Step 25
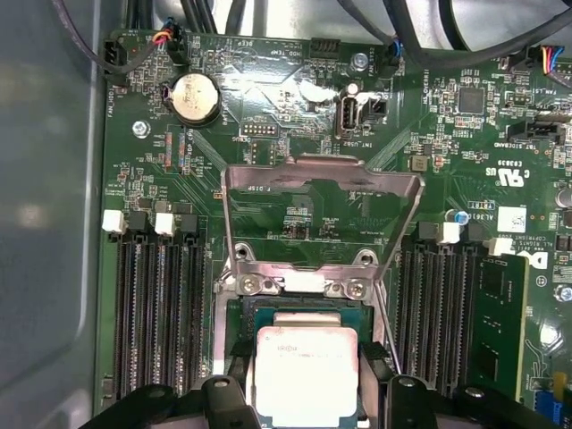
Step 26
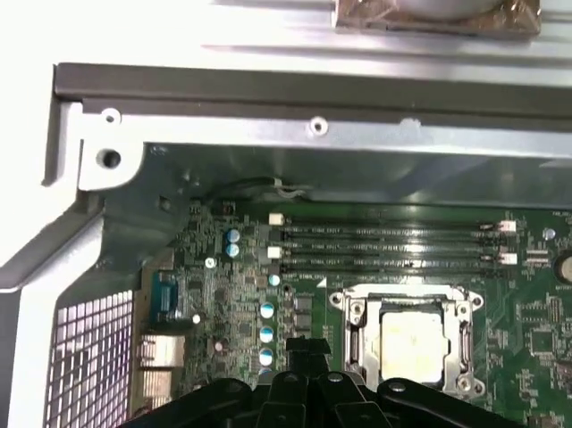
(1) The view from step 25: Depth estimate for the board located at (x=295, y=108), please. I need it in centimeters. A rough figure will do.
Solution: 16 cm
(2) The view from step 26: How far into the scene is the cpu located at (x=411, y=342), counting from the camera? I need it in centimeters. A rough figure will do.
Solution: 22 cm
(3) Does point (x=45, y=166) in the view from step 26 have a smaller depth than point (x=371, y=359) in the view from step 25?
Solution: Yes
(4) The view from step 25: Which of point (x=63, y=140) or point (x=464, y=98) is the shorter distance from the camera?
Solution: Point (x=63, y=140)
